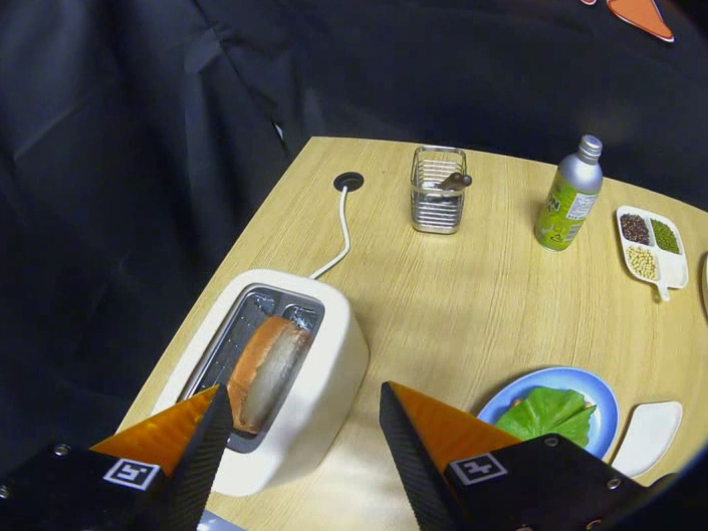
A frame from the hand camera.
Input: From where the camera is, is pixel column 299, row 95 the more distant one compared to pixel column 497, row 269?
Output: Yes.
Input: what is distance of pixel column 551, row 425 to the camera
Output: 27.6 centimeters.
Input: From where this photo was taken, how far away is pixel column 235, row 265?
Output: 52.2 centimeters.
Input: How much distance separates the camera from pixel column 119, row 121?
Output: 55.8 centimeters.
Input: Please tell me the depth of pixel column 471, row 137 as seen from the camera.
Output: 67.6 centimeters.
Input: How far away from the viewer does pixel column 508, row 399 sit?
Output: 31.7 centimeters.
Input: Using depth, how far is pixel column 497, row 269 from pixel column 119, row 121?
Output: 85.4 centimeters.
